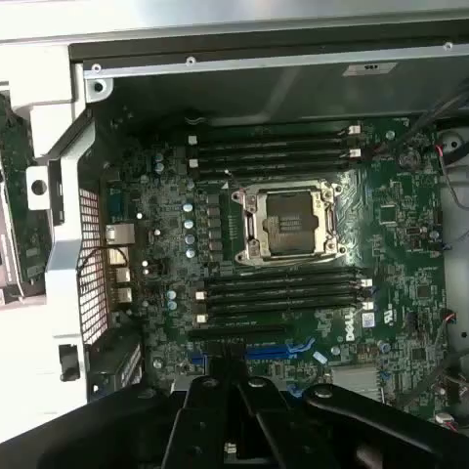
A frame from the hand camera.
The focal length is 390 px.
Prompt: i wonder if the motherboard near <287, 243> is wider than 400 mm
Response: No.

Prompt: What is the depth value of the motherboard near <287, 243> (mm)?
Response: 351 mm.

